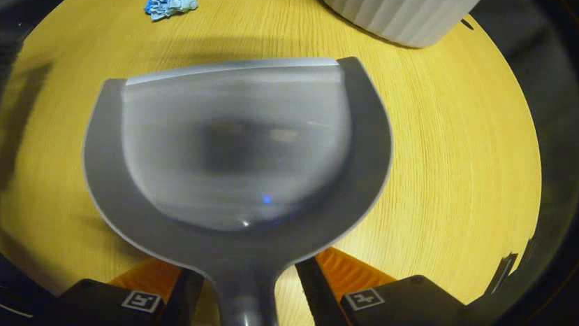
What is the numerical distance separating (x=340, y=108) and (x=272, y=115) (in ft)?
0.173

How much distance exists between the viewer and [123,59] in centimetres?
15.3

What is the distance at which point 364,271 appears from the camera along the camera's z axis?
0.102 meters

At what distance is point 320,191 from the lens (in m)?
0.149

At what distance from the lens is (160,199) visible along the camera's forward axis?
0.134 m

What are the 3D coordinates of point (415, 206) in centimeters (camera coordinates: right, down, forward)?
(10.4, 4.0, 15.8)

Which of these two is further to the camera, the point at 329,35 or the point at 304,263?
the point at 329,35

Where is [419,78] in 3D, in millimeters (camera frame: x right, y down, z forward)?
(142, -94, 190)

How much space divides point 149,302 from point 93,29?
13.75 inches

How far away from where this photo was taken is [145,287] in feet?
0.241

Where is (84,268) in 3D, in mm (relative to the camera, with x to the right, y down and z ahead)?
(-167, 114, 109)

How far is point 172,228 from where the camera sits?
0.122 metres

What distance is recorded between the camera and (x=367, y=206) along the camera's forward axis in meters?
0.115

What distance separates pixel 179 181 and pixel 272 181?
64 millimetres

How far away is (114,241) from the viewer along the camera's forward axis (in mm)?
122

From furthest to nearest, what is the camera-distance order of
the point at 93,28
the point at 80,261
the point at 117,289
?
the point at 93,28 → the point at 80,261 → the point at 117,289

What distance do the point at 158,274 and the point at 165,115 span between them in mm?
125

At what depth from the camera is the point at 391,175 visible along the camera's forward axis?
0.160m

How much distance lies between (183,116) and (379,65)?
185 mm

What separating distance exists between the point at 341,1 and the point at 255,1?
0.098 meters

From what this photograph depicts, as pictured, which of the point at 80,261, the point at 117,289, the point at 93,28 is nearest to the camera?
the point at 117,289

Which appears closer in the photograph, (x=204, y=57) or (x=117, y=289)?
(x=117, y=289)
